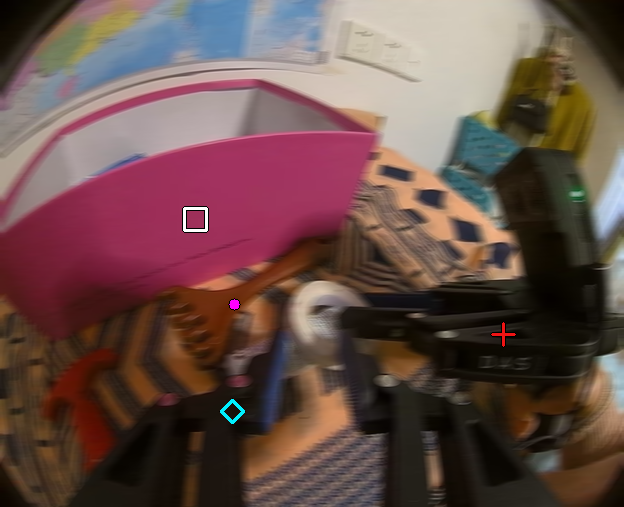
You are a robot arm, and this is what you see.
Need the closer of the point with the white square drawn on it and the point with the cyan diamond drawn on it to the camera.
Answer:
point with the cyan diamond drawn on it
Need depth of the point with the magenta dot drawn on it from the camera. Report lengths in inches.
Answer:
5.9
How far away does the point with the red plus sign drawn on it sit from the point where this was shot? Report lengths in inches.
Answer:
3.0
